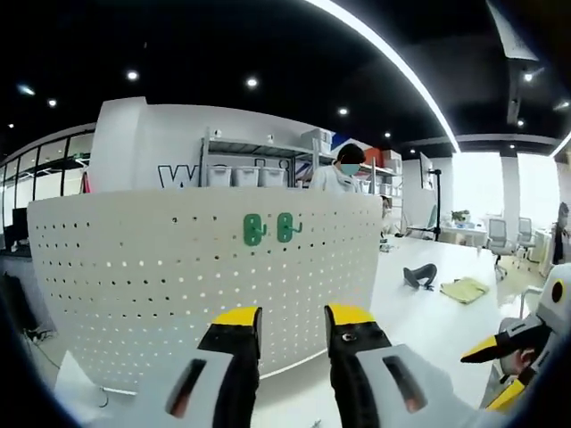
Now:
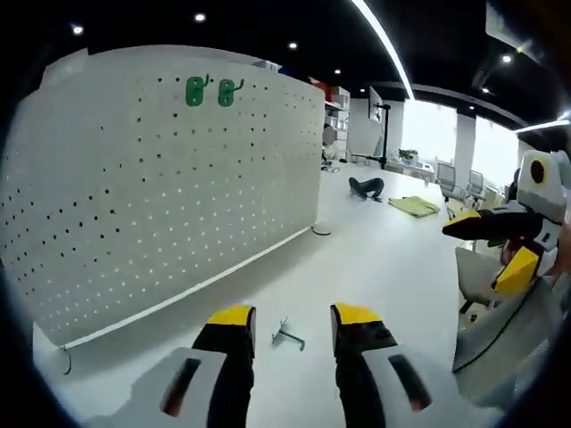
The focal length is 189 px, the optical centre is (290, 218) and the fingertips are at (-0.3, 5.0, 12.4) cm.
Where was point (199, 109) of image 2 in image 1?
[258, 247]
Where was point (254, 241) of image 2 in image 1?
[305, 341]
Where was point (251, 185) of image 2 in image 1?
[307, 297]
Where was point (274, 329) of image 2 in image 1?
[308, 425]
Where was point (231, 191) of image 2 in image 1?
[288, 303]
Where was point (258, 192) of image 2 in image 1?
[313, 301]
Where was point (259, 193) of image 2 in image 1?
[314, 302]
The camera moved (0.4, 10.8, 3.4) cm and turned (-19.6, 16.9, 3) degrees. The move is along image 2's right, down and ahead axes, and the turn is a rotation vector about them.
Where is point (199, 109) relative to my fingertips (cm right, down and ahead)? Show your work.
In image 1: (258, 247)
Lens distortion: too large to triangulate
Depth by eye ≈ 20.2 cm
Right of the camera ≈ -12.2 cm
Down from the camera ≈ -14.7 cm
From the fingertips = (right, down, depth) - fingertips = (-12.2, -14.7, 20.2) - (-0.3, 5.0, 12.4) = (-11.9, -19.7, 7.8) cm
Between the fingers? no
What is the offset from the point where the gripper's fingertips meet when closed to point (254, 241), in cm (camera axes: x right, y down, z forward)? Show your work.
In image 1: (305, 341)
Lens distortion: too large to triangulate
Depth by eye ≈ 37.0 cm
Right of the camera = (x - centre x) · depth / focal length = (254 - 290) · 37.0 / 189 = -7.0 cm
Down from the camera = (y - centre y) · depth / focal length = (241 - 218) · 37.0 / 189 = 4.5 cm
From the fingertips = (right, down, depth) - fingertips = (-7.0, 4.5, 37.0) - (-0.3, 5.0, 12.4) = (-6.7, -0.5, 24.6) cm
Between the fingers? no
